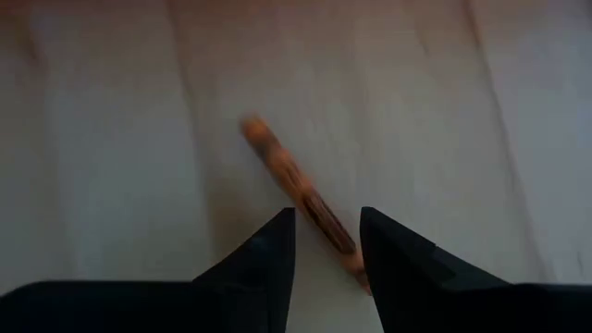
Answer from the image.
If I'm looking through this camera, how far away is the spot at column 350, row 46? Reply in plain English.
Roughly 130 millimeters.
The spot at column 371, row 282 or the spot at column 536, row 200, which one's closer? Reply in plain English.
The spot at column 371, row 282 is closer.
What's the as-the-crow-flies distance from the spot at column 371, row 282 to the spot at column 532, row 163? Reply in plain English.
Looks like 107 millimeters.
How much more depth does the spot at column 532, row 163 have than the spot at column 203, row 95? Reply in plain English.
Just about 26 millimeters.
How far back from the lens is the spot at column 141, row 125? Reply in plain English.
The camera is 109 millimeters from the spot at column 141, row 125.
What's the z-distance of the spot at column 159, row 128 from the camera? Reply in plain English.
Estimated at 110 millimeters.
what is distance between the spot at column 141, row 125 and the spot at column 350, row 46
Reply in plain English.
Close to 91 millimeters.
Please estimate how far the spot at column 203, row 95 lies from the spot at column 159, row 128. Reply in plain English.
Somewhere around 20 millimeters.
